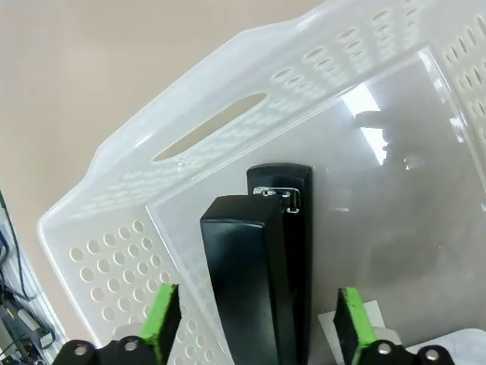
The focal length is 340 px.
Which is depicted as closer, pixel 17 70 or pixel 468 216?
pixel 468 216

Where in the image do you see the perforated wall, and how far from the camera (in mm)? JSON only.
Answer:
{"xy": [218, 131], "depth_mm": 139}

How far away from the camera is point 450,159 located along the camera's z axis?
0.461ft

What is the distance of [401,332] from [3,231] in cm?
68.2

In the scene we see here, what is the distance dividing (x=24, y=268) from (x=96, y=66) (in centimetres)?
56.3

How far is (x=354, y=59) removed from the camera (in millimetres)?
123

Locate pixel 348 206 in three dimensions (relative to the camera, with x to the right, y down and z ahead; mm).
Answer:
(54, 12, 166)

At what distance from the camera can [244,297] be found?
14.0 cm

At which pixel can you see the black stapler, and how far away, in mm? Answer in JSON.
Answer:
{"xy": [260, 281], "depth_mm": 134}

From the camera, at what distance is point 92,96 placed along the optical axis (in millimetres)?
224

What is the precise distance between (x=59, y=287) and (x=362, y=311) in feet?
0.963

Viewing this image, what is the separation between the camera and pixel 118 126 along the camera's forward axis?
0.218m

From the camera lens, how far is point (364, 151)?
158 mm

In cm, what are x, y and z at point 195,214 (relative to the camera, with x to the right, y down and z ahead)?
(-2.9, 1.9, 20.3)

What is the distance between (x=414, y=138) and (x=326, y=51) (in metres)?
0.074

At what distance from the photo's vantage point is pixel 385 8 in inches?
3.43

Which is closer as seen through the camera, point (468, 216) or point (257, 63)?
point (257, 63)

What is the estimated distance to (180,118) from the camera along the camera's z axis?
4.47 inches
